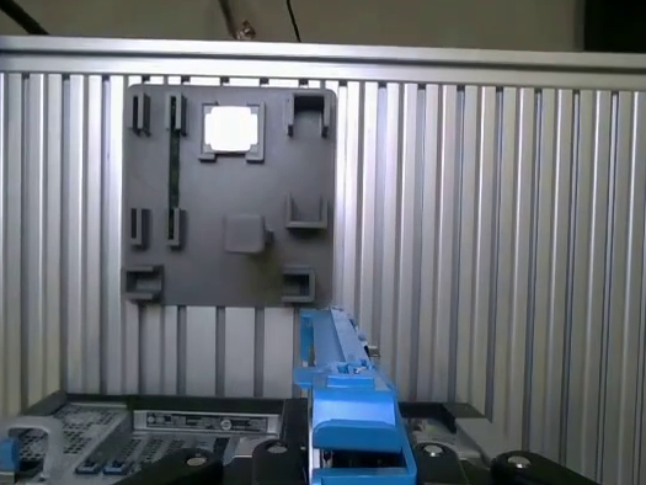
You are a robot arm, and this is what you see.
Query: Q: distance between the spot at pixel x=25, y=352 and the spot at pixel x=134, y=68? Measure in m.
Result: 0.308m
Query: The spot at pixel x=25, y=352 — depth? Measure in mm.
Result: 467mm
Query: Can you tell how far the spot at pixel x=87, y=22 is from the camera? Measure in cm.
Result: 129.2cm
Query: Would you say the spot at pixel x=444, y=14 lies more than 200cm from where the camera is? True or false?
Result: false
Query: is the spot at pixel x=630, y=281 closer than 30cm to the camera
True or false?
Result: false
